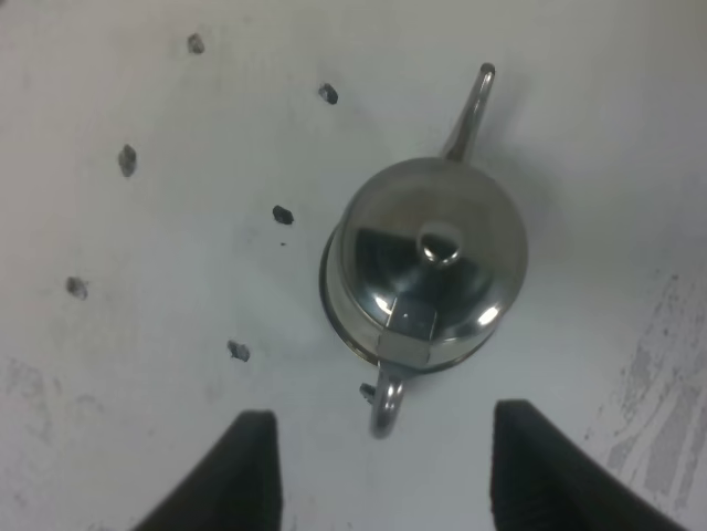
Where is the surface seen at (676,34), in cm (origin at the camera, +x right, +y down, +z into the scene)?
(17.5, -12.7, 37.1)

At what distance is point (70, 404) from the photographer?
334 millimetres

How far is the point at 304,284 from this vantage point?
0.345 metres

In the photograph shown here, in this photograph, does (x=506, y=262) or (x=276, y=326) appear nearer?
(x=506, y=262)

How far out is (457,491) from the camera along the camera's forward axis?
330mm

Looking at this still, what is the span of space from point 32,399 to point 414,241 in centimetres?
21.5

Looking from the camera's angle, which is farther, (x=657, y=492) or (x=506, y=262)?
(x=657, y=492)

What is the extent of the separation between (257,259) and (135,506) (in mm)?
133

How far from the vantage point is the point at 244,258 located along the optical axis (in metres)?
0.347

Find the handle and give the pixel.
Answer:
[387, 403]

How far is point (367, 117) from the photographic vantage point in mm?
360

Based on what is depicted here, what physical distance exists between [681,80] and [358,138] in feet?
0.582

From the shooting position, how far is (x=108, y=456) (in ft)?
1.082

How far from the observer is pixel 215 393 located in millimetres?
335

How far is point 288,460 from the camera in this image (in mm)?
331

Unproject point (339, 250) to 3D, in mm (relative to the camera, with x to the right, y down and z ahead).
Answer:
(-7, -7, 262)

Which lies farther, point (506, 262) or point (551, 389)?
point (551, 389)

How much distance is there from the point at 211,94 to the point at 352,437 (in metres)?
0.194
